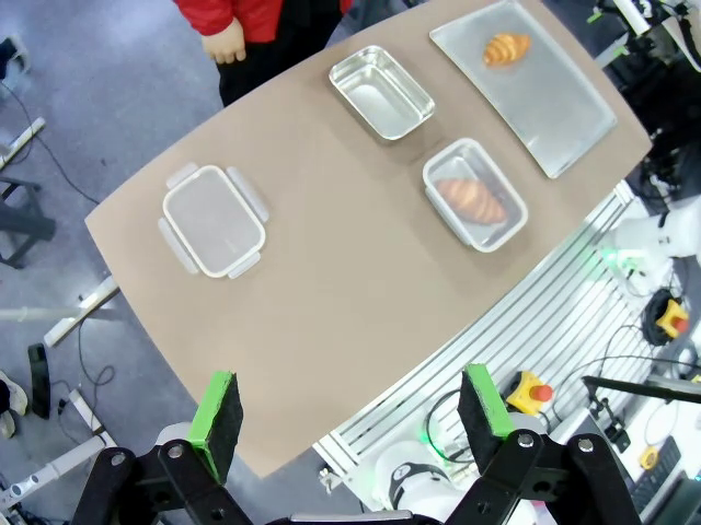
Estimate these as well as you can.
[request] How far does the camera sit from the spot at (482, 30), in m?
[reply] 0.765 meters
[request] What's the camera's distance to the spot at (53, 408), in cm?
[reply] 140.6 centimeters
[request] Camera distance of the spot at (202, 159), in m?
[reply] 0.682 meters
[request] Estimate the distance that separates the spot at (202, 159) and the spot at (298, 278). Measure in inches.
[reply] 11.3 inches
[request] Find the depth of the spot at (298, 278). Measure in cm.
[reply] 67.8 centimeters
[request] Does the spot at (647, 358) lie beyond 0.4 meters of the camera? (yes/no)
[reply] yes
